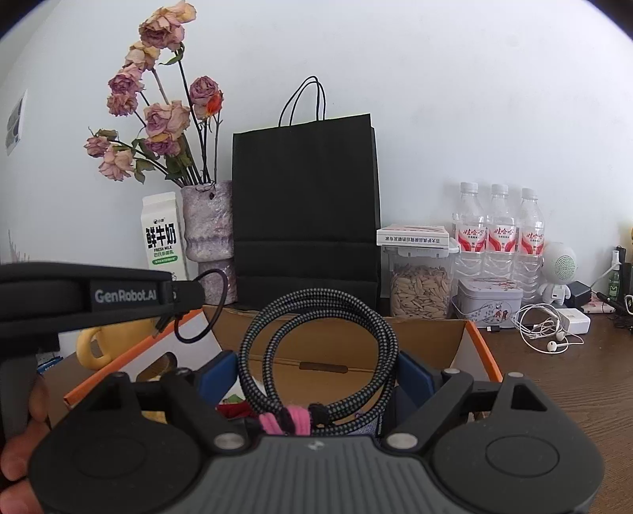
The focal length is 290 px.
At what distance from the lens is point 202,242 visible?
0.513 meters

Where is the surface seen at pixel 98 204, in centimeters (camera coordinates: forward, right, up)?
(73.7, -71.4, 26.5)

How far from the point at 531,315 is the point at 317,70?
609 millimetres

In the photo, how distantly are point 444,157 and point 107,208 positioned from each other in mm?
925

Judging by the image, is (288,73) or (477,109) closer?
(477,109)

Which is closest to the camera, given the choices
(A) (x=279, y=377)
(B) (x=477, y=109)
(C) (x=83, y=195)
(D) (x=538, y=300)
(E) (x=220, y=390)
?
(E) (x=220, y=390)

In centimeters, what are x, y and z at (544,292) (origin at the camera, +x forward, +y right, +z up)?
(44.7, 44.1, -1.3)

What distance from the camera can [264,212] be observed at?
0.483 meters

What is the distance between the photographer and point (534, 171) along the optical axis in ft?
1.372

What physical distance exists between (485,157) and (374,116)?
221 mm

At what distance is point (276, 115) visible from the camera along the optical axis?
1.711 feet

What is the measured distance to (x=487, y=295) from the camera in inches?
15.54

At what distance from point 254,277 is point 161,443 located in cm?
47.9

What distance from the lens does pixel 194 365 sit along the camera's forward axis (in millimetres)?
323

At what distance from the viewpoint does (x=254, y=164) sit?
0.466 m

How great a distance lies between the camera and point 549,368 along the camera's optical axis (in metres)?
0.278

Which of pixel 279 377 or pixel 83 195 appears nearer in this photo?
pixel 279 377

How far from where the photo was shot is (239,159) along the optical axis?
47.0 centimetres

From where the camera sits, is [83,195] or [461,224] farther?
[83,195]

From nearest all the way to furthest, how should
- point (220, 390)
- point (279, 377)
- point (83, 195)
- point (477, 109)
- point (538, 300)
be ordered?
point (220, 390), point (279, 377), point (477, 109), point (538, 300), point (83, 195)

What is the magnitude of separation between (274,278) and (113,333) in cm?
28.3

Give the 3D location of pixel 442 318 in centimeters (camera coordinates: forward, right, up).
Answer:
(44.1, 20.1, -5.2)

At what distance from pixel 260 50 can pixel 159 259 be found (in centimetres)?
49.5
